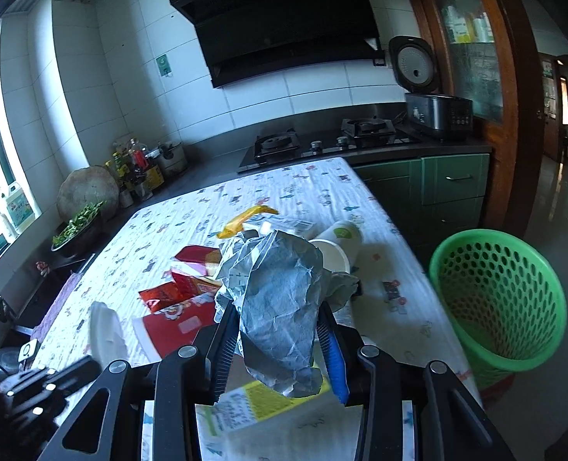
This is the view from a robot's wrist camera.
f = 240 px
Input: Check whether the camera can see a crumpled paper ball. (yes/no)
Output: Yes
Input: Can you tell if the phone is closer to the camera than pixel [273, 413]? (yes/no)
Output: I can't see the phone here.
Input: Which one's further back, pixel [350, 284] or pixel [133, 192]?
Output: Pixel [133, 192]
